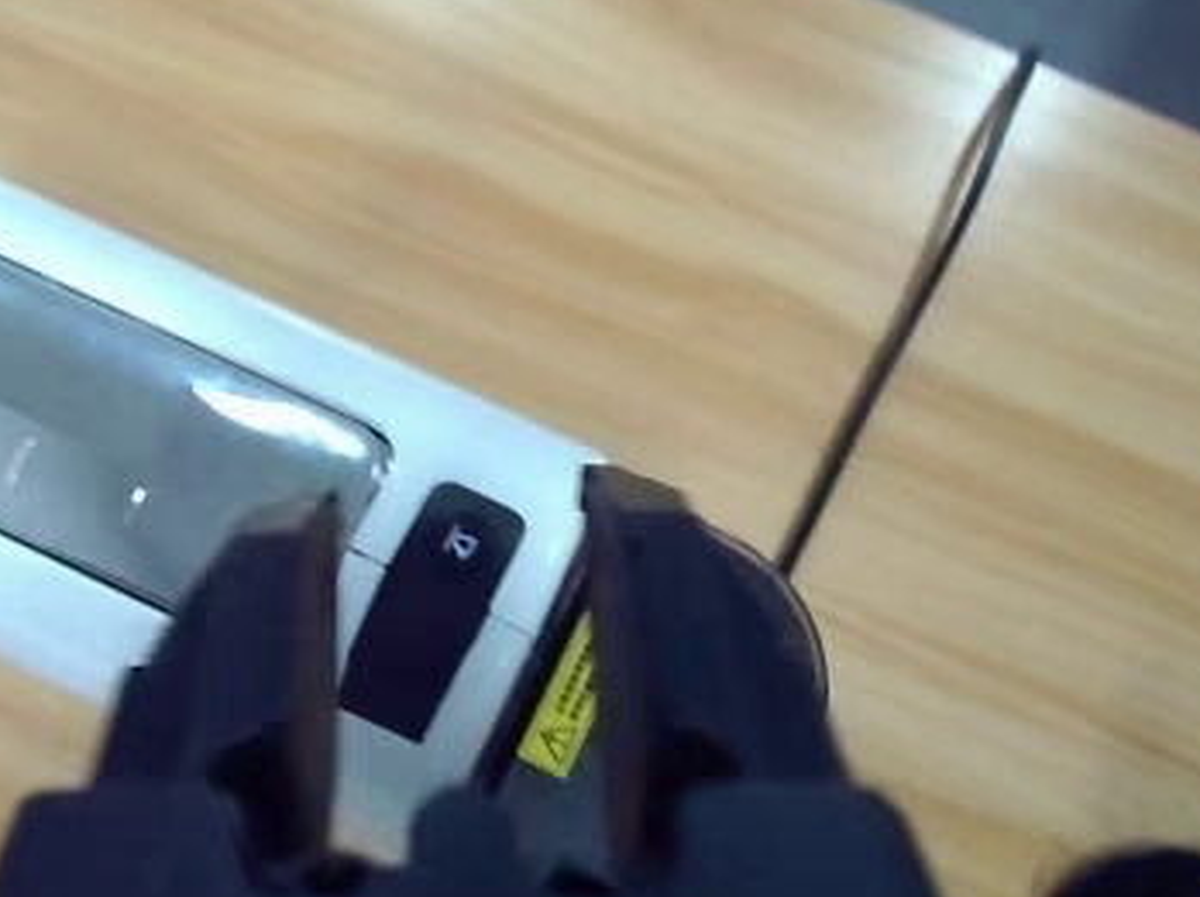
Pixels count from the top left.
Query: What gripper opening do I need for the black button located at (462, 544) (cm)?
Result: 2.0
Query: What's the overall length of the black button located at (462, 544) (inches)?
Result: 1.9
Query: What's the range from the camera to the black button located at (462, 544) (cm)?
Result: 19.3
